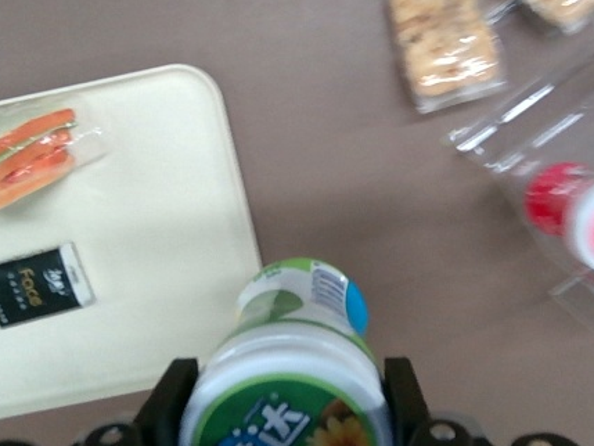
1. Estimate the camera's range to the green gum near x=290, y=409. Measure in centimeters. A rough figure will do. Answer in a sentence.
From the lens, the green gum near x=290, y=409 is about 13cm away.
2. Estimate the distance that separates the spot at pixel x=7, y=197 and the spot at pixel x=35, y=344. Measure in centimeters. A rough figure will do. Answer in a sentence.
In the real scene, the spot at pixel x=7, y=197 and the spot at pixel x=35, y=344 are separated by 16cm, point to point.
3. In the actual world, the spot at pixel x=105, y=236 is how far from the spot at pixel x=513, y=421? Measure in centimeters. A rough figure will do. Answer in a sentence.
Measured point to point, the spot at pixel x=105, y=236 and the spot at pixel x=513, y=421 are 41cm apart.
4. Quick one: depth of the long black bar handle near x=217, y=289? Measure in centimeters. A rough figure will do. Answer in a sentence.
The camera can't see the long black bar handle from here.
